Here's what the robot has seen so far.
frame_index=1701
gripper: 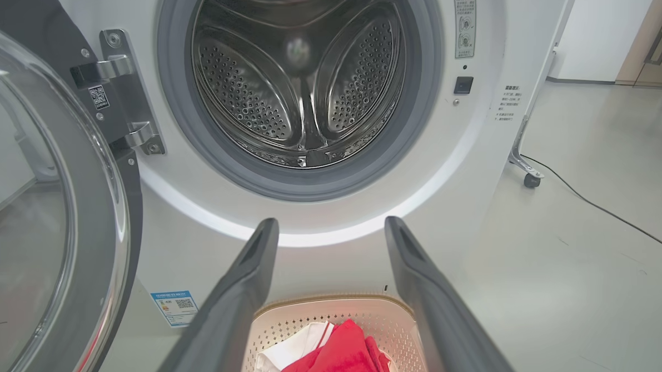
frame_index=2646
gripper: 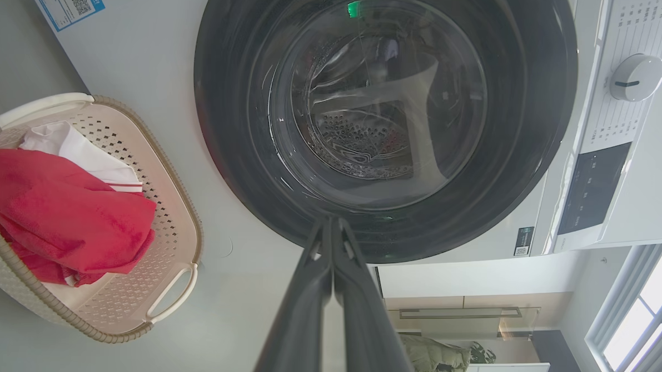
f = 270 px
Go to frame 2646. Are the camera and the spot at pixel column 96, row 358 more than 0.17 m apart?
Yep

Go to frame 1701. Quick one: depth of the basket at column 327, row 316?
0.441 m.

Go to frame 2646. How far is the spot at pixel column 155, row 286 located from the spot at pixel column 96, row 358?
Estimated: 0.169 m.

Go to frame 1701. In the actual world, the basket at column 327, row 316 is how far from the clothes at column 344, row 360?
0.080 m or so.

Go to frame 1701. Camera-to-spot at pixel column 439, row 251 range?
That's 0.465 m.

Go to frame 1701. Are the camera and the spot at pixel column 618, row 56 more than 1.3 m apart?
Yep

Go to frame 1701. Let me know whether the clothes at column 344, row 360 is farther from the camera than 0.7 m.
Nope

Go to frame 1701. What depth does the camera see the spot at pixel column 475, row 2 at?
0.272 m or so.

